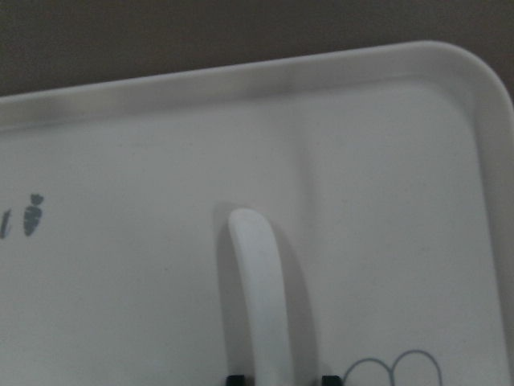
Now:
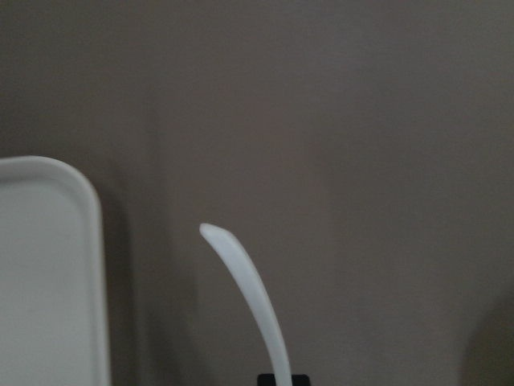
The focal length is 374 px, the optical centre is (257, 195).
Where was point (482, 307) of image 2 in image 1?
out of view
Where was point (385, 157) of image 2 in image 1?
out of view
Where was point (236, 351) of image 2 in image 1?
out of view
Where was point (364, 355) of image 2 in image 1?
out of view
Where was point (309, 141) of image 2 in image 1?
out of view
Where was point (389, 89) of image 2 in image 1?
out of view
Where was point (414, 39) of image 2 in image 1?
out of view
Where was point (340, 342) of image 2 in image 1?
out of view
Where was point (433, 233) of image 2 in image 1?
out of view
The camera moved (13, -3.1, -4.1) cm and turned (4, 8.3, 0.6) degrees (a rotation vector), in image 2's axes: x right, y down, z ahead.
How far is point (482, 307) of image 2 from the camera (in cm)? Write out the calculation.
In image 1: out of view, so can't triangulate
Depth ≈ 24.0 cm
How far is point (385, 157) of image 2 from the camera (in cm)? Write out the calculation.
In image 1: out of view, so can't triangulate
Depth ≈ 23.9 cm
